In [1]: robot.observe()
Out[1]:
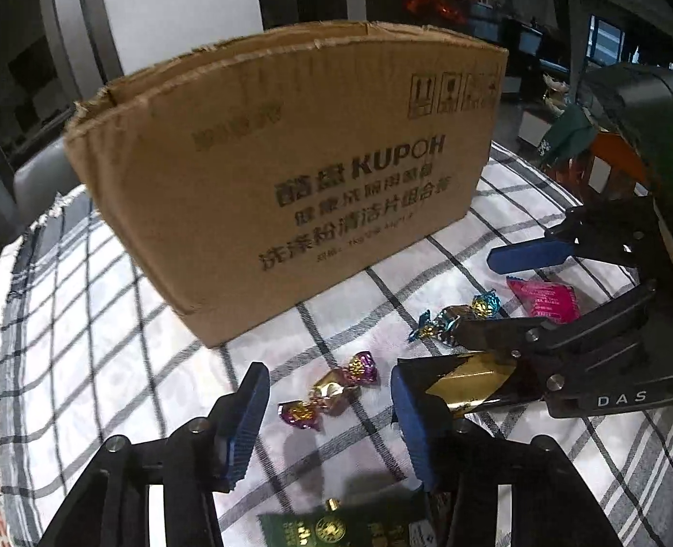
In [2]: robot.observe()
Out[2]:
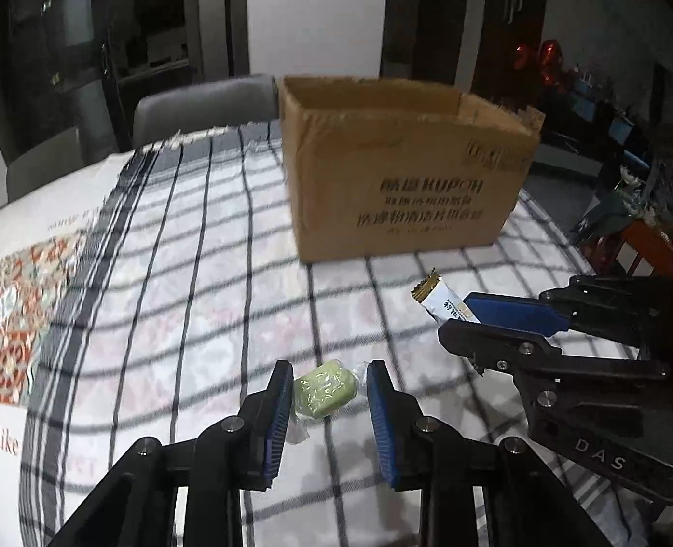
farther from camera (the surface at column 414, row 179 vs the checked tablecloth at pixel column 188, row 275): The checked tablecloth at pixel column 188, row 275
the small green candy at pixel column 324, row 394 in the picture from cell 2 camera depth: 0.108 metres
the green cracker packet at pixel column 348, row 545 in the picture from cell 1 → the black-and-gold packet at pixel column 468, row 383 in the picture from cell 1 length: 0.098 metres
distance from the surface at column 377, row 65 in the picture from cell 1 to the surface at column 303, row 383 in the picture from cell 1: 0.165 metres
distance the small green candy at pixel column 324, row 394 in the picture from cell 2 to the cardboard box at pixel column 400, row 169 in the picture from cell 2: 0.183 metres
